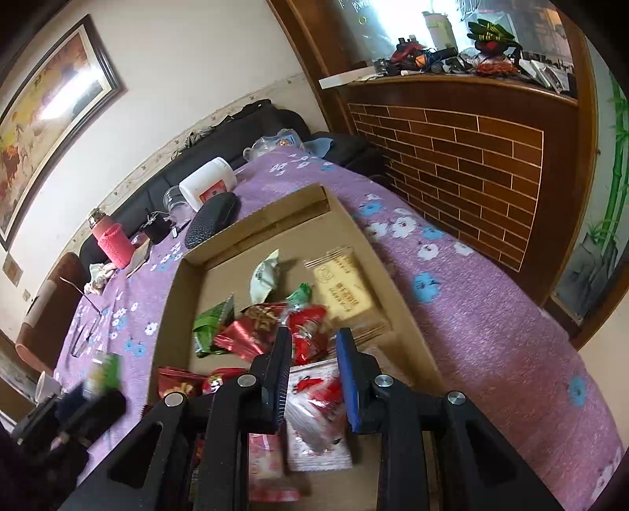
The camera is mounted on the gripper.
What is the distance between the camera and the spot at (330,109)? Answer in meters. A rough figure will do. 1.29 meters
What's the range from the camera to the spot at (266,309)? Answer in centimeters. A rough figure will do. 18 centimeters
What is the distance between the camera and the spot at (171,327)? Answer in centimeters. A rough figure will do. 22 centimeters
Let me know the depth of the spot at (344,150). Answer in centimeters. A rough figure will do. 100 centimeters
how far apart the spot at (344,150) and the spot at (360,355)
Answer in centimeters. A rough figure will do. 109 centimeters
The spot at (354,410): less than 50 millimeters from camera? no
